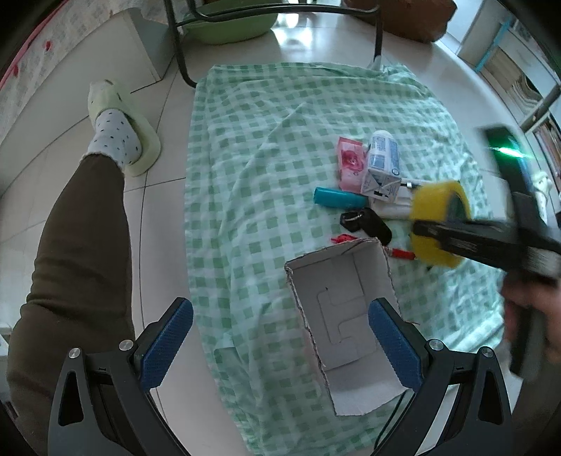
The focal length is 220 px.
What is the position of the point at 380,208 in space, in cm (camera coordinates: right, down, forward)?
(14.5, -4.2, 28.5)

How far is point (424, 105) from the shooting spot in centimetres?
35.4

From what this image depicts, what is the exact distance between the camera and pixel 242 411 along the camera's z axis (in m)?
0.230

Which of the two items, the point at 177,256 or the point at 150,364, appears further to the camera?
the point at 177,256

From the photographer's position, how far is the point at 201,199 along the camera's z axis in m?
0.321

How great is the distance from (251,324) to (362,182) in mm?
226

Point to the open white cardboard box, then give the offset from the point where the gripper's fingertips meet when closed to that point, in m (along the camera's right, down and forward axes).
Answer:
[344, 315], offset (0.083, 0.066, 0.126)

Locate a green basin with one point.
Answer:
[228, 27]

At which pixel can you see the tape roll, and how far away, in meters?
(430, 205), 0.195 meters

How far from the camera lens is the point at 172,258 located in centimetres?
30.1

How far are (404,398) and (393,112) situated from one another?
51.9cm

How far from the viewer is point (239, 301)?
270 millimetres

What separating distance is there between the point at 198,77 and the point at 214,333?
1.981 ft

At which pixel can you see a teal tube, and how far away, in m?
(339, 200), 0.285 m

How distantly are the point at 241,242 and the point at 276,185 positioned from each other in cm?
9.8

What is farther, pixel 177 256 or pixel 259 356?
pixel 177 256

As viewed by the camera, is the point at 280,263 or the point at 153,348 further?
the point at 280,263

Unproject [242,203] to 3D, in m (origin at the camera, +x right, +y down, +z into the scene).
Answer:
(-0.055, -0.050, 0.310)

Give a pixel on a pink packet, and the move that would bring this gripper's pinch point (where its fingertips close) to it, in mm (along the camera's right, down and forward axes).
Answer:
[348,165], offset (101, -141, 166)

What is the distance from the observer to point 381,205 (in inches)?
11.26

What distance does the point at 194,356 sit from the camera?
260 mm

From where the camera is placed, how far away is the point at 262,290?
276 millimetres

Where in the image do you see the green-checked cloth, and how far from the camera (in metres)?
(263, 147), 0.335 metres
